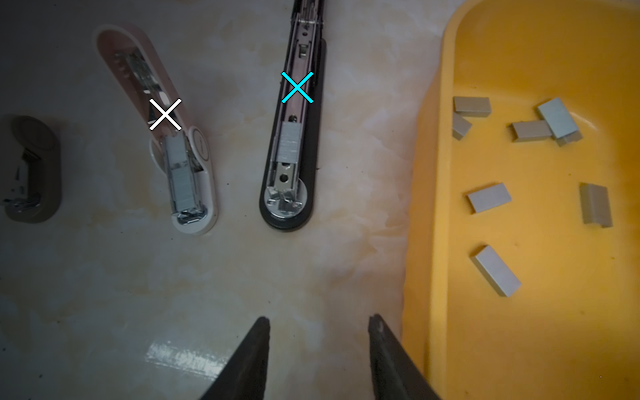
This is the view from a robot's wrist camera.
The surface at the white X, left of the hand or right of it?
left
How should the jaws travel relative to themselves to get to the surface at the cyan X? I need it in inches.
left: 0.5, up: 3.3, forward: 4.1
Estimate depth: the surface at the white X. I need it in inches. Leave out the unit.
5.4
